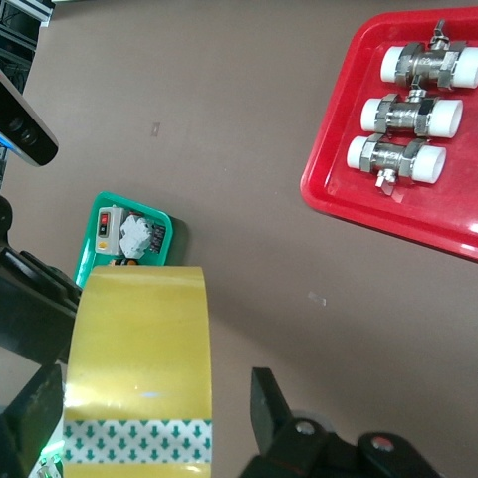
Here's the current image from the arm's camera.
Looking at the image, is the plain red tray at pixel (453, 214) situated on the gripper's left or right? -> right
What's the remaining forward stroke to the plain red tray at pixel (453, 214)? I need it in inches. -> about 11.3in
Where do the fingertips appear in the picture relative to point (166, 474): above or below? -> above
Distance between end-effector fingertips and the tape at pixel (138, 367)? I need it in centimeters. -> about 1.1cm
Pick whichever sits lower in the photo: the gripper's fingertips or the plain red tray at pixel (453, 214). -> the gripper's fingertips
